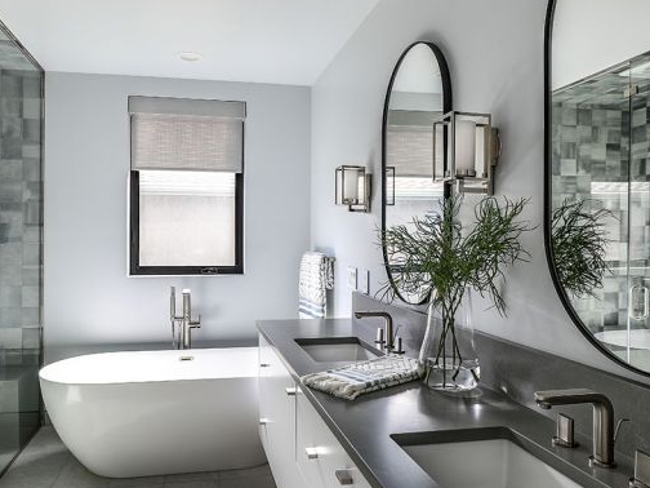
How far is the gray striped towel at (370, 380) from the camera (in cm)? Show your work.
Edges: (315, 390), (421, 362)
Real size: about 31.9 cm
Size in the image = sqrt((421 - 315)^2 + (390 - 362)^2) = 110 px
Focal length: about 680 px
Depth = focal length * real size / size in the image = 680 * 31.9 / 110 = 197.2 cm
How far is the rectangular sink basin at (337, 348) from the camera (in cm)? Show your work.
Edges: (306, 354), (379, 351)
Real size: about 31.6 cm
Size in the image = sqrt((379 - 306)^2 + (354 - 351)^2) = 73 px
Depth = focal length * real size / size in the image = 680 * 31.6 / 73 = 294.4 cm
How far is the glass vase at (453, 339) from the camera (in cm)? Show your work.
Edges: (436, 292), (448, 393)
Real size: about 28.8 cm
Size in the image = sqrt((448 - 436)^2 + (393 - 292)^2) = 102 px
Depth = focal length * real size / size in the image = 680 * 28.8 / 102 = 192.0 cm
